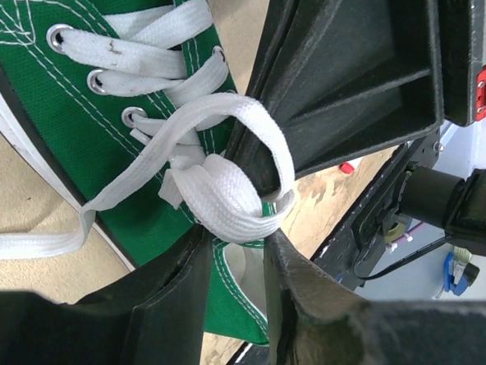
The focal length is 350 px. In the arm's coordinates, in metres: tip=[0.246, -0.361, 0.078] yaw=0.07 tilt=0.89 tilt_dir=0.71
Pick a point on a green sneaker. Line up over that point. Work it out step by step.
Green sneaker: pixel (84, 54)
Where the gripper would land: (155, 187)
Error right in the image ≈ -0.045 m
Error up in the image ≈ 0.070 m
Image right, in the arm's axes = (cos(yaw), sin(yaw)) = (cos(0.07), sin(0.07)) = (0.998, 0.070)
Image up, in the arm's axes = (-sin(yaw), cos(yaw)) = (-0.070, 0.998)
Move = error right * image right + error up * image up = -0.045 * (0.998, 0.070) + 0.070 * (-0.070, 0.998) = (-0.050, 0.067) m
New position = tip + move = (0.246, -0.361) + (-0.050, 0.067) = (0.196, -0.294) m
Distance to move = sqrt((-0.050)^2 + 0.067^2) = 0.084 m
Lined up before moving (within 0.02 m)? 0.084 >= 0.02, so no
